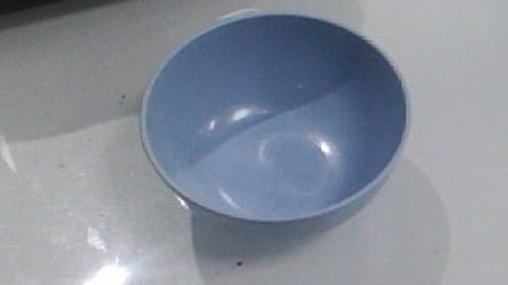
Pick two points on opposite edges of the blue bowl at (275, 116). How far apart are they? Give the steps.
Actual size: about 13.1 cm
Edge pixels: (141, 118), (406, 118)
Size in pixels = 406 - 141 = 265 px
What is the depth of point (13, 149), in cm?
43.9
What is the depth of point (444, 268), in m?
0.394
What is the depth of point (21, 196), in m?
0.422
